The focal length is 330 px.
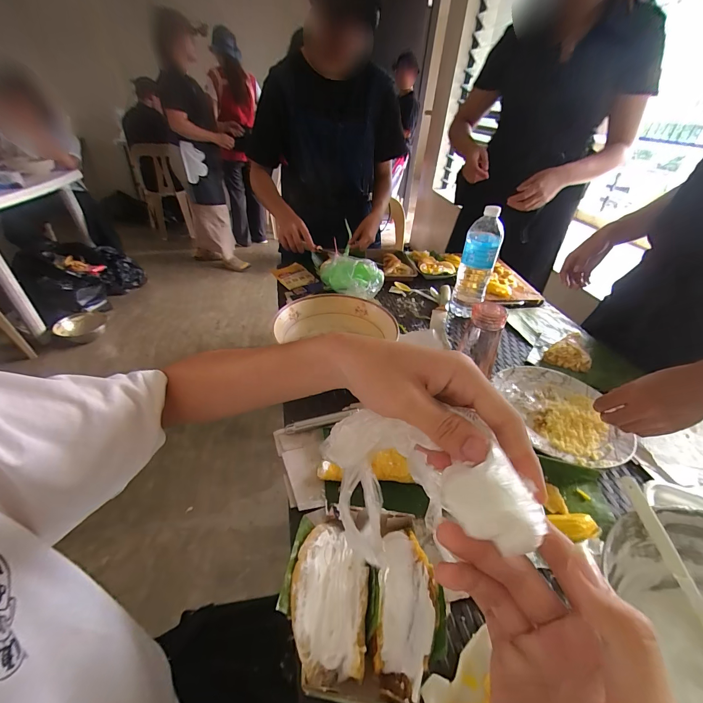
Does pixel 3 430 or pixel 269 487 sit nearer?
pixel 3 430

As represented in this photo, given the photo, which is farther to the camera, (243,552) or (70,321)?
(70,321)

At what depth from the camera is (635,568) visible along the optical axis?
358 millimetres

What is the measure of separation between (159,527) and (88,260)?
6.257 ft

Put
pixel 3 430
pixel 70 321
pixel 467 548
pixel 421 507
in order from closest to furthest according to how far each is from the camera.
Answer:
pixel 467 548
pixel 3 430
pixel 421 507
pixel 70 321

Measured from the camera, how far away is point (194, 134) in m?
2.088

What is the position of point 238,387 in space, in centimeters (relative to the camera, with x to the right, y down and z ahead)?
(-11.0, 3.5, 32.1)

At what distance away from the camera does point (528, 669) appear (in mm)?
173

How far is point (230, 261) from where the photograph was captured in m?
2.705

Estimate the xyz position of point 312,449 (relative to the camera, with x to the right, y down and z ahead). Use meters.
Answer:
(-0.058, 0.146, 0.491)

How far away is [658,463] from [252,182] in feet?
3.545

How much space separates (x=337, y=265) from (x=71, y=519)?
2.198 feet

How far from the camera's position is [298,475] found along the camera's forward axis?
17.68 inches

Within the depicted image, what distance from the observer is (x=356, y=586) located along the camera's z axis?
1.028 feet

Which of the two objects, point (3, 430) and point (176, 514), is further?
point (176, 514)

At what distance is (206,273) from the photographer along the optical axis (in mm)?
2666

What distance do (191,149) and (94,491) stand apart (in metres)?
2.506

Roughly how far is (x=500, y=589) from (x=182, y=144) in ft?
9.166

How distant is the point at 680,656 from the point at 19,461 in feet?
1.944

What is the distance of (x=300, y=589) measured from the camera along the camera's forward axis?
0.296 m

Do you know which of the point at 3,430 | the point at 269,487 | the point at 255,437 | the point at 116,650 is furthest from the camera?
the point at 255,437

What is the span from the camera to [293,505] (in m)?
0.419

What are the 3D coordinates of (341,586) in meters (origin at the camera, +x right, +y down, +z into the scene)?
(-0.010, 0.226, 0.315)
